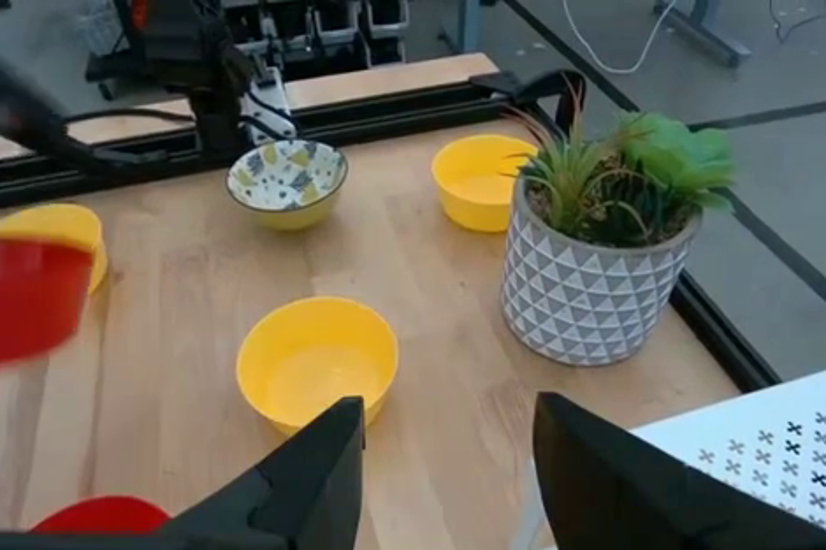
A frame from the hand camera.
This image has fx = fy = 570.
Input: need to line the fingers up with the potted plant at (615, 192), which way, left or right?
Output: For the potted plant at (615, 192), it's right.
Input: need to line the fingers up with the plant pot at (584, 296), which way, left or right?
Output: For the plant pot at (584, 296), it's right.
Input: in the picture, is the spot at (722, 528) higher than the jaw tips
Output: No.
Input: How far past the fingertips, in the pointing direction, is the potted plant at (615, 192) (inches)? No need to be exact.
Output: Approximately 11 in.
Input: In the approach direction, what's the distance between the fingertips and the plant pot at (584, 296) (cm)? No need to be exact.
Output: Around 28 cm to go.
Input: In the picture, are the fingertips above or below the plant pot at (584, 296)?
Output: The fingertips appear below the plant pot at (584, 296) in the picture.
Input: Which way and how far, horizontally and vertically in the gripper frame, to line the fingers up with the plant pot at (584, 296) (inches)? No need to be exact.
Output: The gripper should go 5 in to the right and 3 in down.
